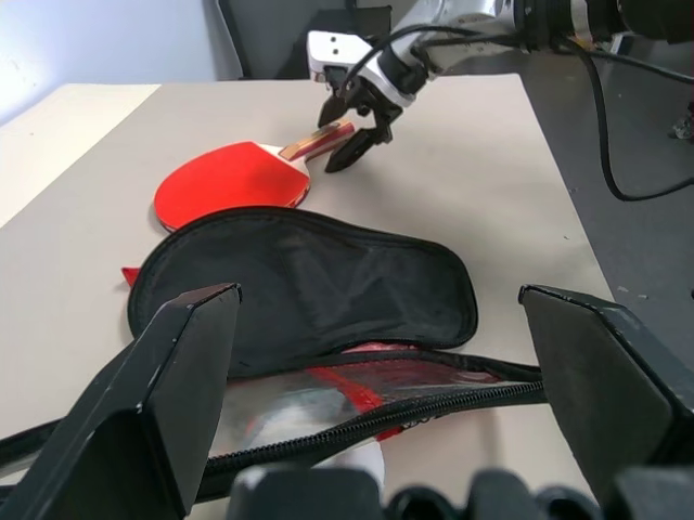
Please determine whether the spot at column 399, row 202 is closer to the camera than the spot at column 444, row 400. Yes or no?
No.

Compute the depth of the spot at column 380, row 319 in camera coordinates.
~31.1 cm.

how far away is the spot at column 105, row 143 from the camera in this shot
~58.7 cm.

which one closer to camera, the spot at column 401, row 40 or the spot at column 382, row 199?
The spot at column 401, row 40.

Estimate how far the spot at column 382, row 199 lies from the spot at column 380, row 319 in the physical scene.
~16.3 cm.

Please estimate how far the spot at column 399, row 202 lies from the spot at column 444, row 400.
~28.4 cm.

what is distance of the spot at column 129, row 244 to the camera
~41.6 cm.

